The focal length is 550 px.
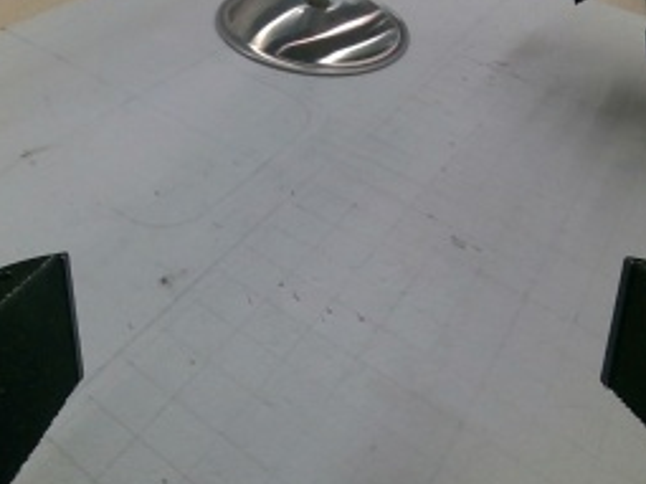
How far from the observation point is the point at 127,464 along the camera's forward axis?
0.613 feet

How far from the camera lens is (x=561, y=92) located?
0.404m

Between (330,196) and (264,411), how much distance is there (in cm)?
12.7

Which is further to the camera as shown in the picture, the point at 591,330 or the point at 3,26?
the point at 3,26

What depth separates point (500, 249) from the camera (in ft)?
0.938

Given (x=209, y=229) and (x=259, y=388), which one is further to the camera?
(x=209, y=229)

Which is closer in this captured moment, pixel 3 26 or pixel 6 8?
pixel 3 26

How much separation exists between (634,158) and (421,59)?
158 millimetres

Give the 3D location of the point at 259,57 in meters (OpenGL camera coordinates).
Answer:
(-0.044, 0.127, -0.378)

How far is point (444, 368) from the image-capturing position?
232 millimetres

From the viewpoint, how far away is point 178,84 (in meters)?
0.348

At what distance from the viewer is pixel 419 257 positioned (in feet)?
0.900

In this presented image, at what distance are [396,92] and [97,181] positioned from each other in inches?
8.02

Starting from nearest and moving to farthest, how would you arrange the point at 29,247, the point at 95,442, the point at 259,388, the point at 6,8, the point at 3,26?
the point at 95,442
the point at 259,388
the point at 29,247
the point at 3,26
the point at 6,8

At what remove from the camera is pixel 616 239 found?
0.303 meters

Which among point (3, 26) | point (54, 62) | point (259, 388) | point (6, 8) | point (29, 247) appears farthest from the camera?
point (6, 8)

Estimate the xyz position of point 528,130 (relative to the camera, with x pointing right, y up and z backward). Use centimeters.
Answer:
(13.2, 7.2, -36.4)

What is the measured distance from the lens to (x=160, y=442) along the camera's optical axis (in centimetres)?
19.4

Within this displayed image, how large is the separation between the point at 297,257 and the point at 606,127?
0.246 metres

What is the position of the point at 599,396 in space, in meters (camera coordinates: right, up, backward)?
(0.114, -0.064, -0.234)

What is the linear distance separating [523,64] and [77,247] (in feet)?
1.134

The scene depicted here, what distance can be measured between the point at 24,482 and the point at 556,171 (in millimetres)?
314

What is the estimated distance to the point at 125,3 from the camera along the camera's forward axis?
1.356 ft
